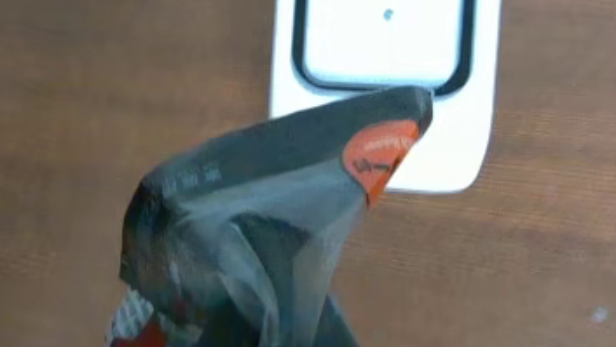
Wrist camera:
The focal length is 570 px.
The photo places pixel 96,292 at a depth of 295 millimeters.
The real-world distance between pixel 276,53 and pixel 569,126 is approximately 150 millimeters.
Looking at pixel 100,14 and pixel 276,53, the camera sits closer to pixel 276,53.
